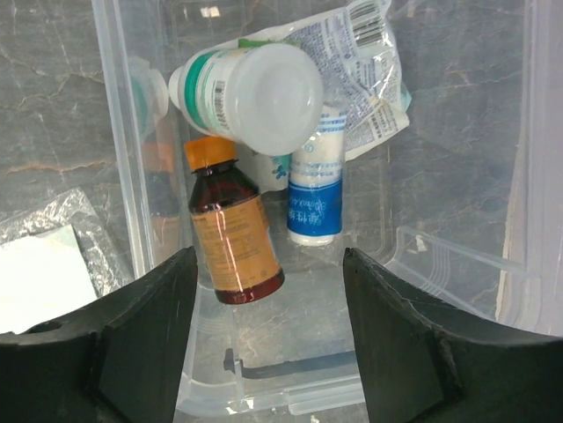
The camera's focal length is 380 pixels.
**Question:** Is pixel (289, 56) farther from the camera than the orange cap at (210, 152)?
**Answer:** no

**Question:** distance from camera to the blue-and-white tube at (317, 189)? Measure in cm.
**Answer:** approximately 21.9 cm

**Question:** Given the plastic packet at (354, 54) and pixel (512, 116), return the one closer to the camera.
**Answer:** the plastic packet at (354, 54)

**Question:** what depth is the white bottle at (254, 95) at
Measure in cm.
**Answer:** approximately 16.1 cm

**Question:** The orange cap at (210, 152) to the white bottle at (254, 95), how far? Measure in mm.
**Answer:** approximately 58 mm

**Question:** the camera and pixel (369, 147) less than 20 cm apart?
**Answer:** no

